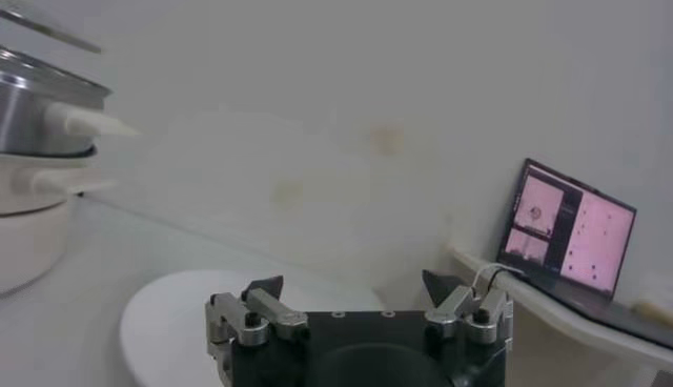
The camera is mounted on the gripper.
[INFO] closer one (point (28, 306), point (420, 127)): Point (28, 306)
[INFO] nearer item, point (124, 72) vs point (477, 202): Point (124, 72)
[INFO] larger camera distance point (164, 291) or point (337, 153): Point (337, 153)
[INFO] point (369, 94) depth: 0.71 m
